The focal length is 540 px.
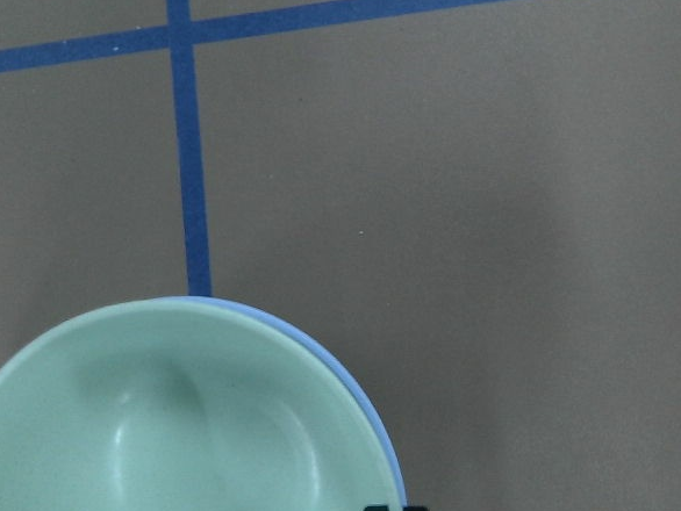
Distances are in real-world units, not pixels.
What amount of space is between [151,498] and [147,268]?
8.8cm

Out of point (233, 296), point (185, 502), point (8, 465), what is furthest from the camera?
point (233, 296)

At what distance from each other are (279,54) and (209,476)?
166 mm

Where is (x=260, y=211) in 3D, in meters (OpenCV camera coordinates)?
(-0.032, -0.018, 0.218)

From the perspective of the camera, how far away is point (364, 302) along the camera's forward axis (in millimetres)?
213

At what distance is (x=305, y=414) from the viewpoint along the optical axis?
0.19 metres

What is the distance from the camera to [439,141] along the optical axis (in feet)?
0.69

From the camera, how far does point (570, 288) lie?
0.669 ft

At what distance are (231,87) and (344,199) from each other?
66mm

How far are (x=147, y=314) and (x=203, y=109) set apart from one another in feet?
0.30

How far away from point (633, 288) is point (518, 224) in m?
0.05

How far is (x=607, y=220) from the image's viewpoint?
203 millimetres

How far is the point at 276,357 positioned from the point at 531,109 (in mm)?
135

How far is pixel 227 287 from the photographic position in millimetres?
220

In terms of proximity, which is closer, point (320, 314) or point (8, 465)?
point (8, 465)

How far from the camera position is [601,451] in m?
0.20

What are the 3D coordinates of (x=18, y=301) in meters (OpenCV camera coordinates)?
(-0.137, 0.019, 0.230)

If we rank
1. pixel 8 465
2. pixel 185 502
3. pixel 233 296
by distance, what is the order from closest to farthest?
pixel 8 465
pixel 185 502
pixel 233 296

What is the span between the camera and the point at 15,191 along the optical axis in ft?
0.76

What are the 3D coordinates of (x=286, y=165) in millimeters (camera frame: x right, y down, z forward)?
(-22, -37, 217)

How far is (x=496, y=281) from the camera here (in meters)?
0.21

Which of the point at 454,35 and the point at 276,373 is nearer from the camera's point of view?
the point at 276,373
